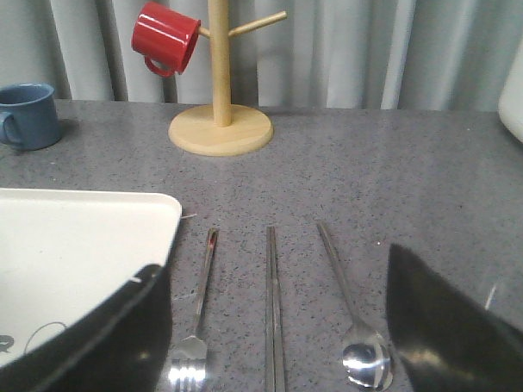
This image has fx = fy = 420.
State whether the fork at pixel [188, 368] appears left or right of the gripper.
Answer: Left.
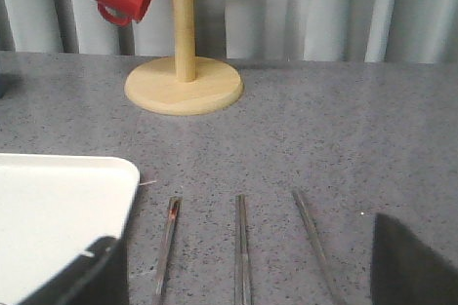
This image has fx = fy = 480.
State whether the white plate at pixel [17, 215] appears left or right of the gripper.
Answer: Left.
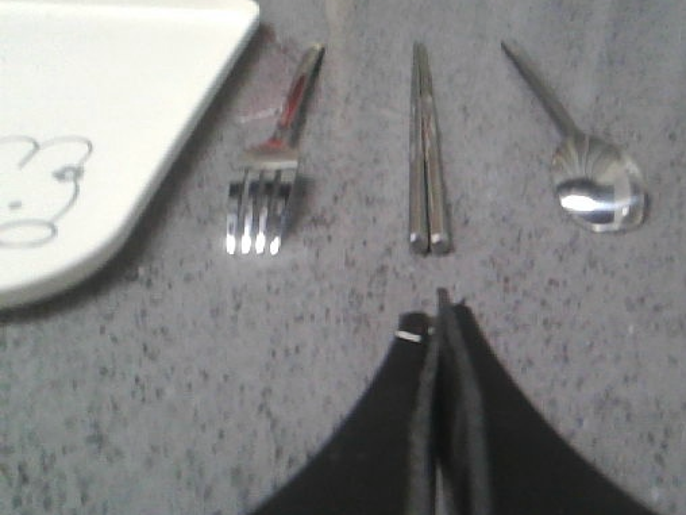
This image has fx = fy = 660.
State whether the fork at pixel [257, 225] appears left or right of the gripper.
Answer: Left.
